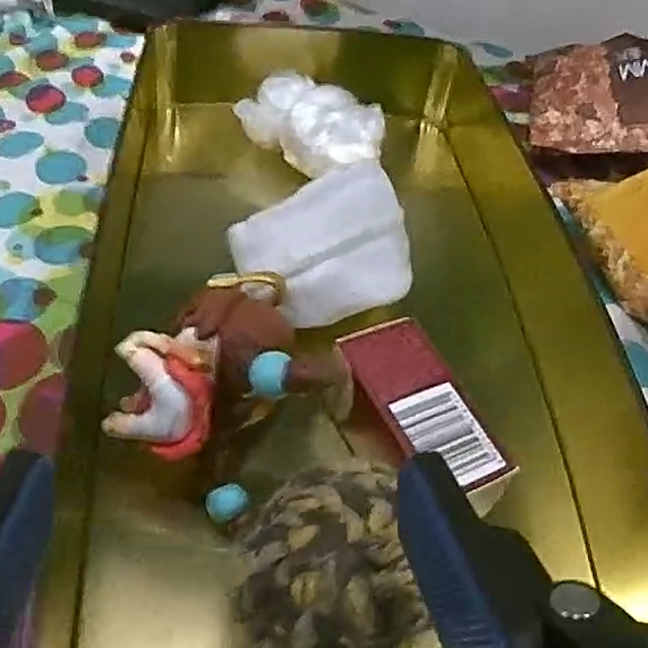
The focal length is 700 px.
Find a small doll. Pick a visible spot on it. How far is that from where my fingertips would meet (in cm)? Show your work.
Where the fingertips would meet: at (221, 455), depth ~ 13.1 cm
Small doll: at (212, 374), depth ~ 18.7 cm
Forward = object depth - fingertip depth = 18.7 - 13.1 = 5.6 cm
Right of the fingertips ~ -0.3 cm
Down from the fingertips ~ -0.8 cm
Distance = sqrt(forward**2 + right**2 + down**2) = sqrt(5.6**2 + (-0.3)**2 + (-0.8)**2) = 5.7 cm
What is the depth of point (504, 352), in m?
0.24
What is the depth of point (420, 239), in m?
0.29
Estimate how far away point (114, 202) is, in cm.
24.0
